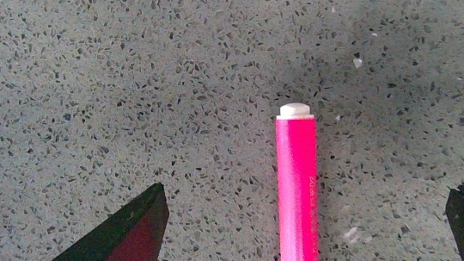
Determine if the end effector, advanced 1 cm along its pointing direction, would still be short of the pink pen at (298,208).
yes

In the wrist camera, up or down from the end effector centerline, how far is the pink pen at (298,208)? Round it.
Moving 3 cm down aligns it.

